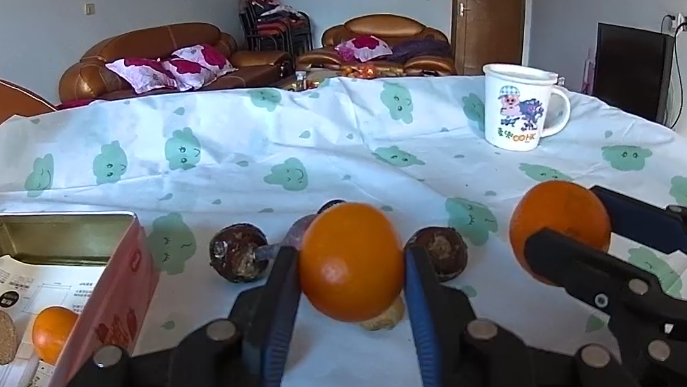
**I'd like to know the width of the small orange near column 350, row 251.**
Maybe 3.2 cm.

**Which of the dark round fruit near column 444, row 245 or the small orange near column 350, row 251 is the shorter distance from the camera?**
The small orange is in front.

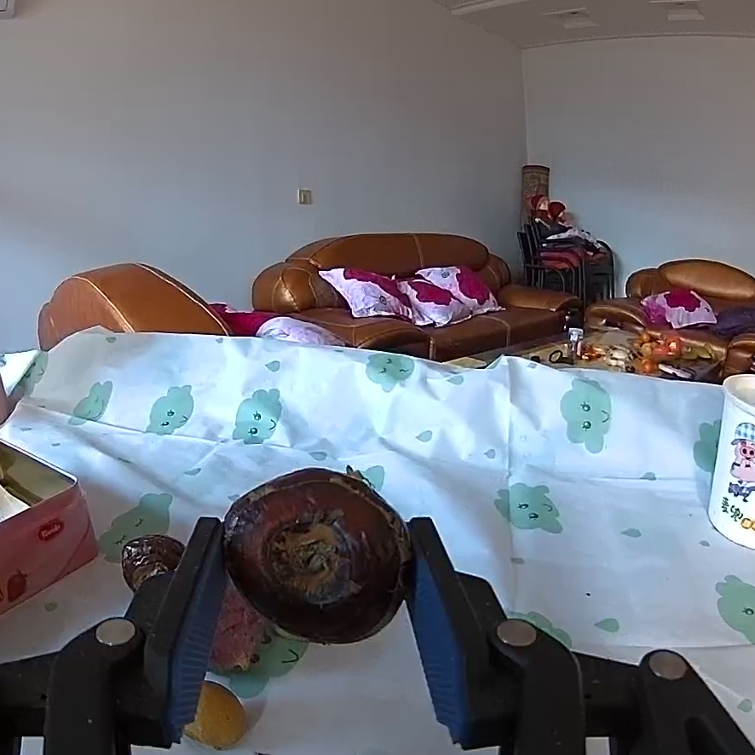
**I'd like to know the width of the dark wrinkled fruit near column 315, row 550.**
Maybe 4.1 cm.

